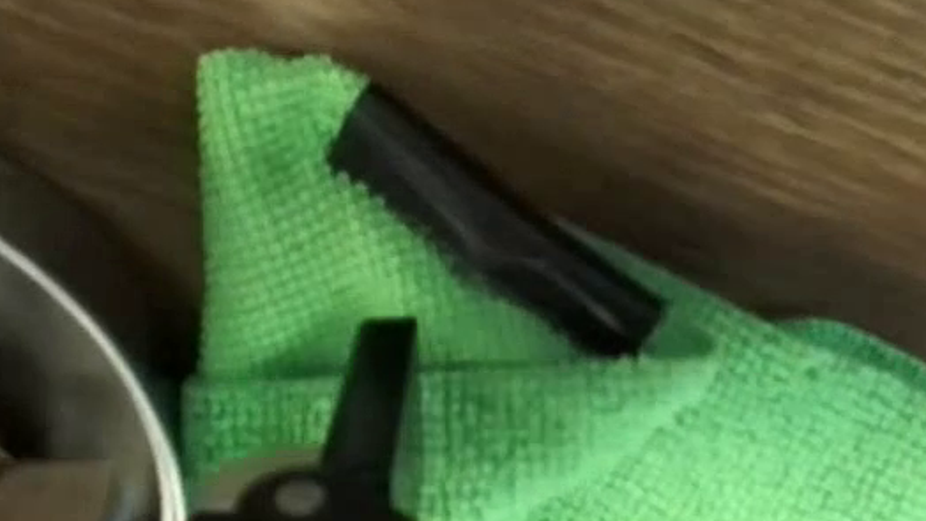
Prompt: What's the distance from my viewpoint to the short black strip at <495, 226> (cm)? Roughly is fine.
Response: Roughly 17 cm.

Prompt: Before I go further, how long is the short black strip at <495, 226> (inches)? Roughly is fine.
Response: Roughly 2 in.

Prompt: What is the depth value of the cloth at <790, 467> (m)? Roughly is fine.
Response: Roughly 0.19 m.

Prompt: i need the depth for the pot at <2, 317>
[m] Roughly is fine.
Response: Roughly 0.18 m.

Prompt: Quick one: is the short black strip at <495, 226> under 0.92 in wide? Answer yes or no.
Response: Yes.

